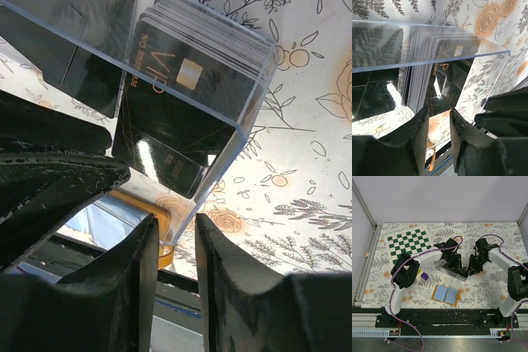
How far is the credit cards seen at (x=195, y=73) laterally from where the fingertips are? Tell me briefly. Something like 0.3 inches right.
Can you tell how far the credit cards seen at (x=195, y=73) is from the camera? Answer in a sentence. The depth is 4.3 inches.
